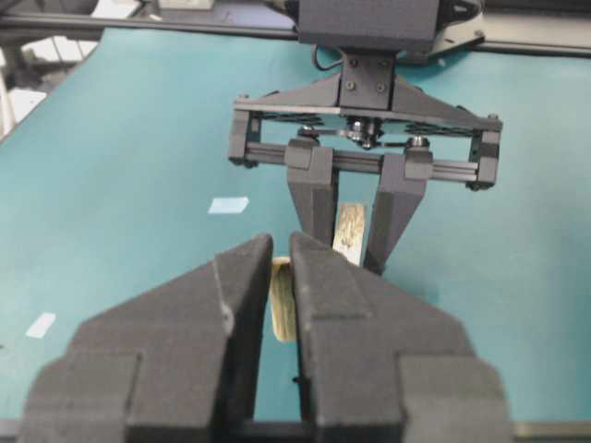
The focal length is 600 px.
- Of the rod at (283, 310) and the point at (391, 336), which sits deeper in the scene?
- The rod at (283, 310)
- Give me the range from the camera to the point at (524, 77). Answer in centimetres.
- Roughly 59.5 centimetres
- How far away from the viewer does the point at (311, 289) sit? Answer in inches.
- Roughly 4.2 inches
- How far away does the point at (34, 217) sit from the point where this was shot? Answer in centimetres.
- Roughly 43.3 centimetres
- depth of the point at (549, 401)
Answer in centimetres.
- Roughly 30.3 centimetres
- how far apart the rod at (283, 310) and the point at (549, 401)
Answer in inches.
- Roughly 8.1 inches
